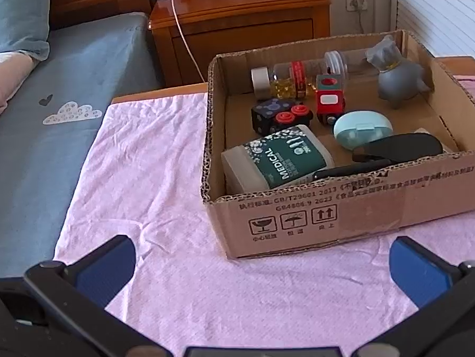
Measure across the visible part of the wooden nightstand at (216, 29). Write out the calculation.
True size: about 46.6 cm
Opposite edges: (154, 44), (330, 3)
Apparent size = sqrt((330 - 154)^2 + (44 - 3)^2) = 181 px
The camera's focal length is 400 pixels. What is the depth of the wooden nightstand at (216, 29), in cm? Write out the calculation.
Depth = focal length * true size / apparent size = 400 * 46.6 / 181 = 103.0 cm
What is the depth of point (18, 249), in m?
0.448
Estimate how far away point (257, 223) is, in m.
0.292
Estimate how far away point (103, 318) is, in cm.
6.9
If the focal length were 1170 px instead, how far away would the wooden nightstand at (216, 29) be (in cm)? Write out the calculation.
Depth = focal length * true size / apparent size = 1170 * 46.6 / 181 = 301.2 cm
